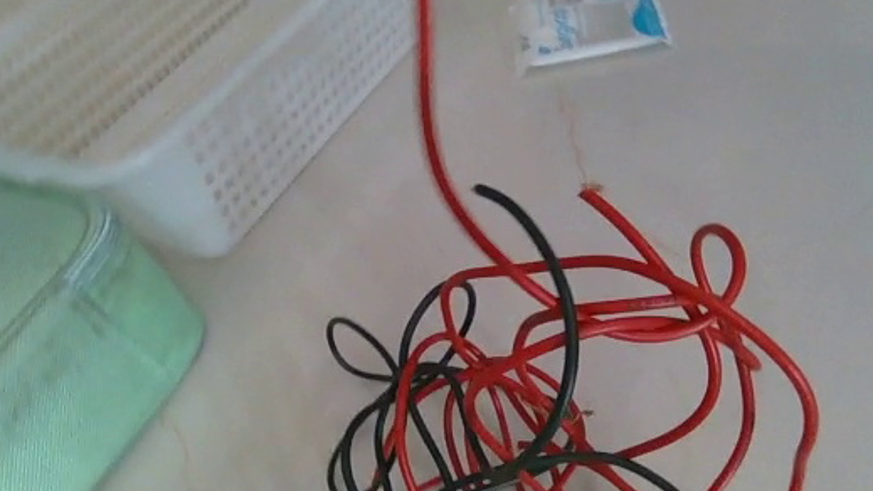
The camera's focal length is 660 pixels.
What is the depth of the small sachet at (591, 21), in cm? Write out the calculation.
True size ~ 10.2 cm
Opposite edges: (516, 36), (662, 9)
Apparent size = sqrt((662 - 516)**2 + (36 - 9)**2) = 148 px
Distance from the camera = focal length * true size / apparent size = 660 * 10.2 / 148 = 45.5 cm
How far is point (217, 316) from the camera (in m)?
0.38
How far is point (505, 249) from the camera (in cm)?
35.7
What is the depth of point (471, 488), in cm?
23.2
